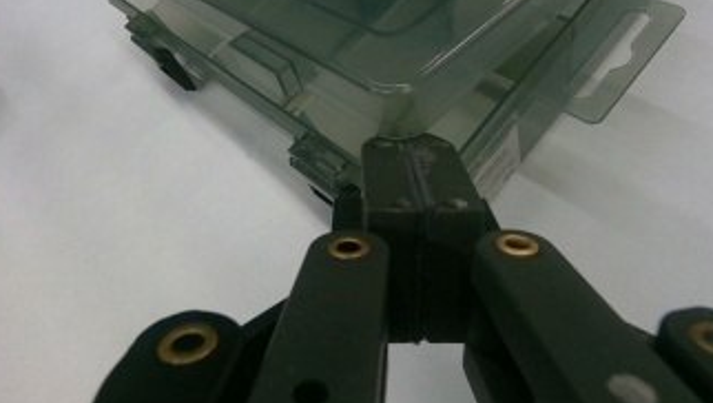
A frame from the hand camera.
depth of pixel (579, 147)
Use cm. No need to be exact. Roughly 15 centimetres.
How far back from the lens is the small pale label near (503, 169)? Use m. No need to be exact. Estimated at 0.14 metres.
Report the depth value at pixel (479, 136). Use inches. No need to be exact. About 4 inches.
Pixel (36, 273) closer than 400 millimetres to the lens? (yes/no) Yes.
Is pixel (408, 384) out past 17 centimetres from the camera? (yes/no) No.
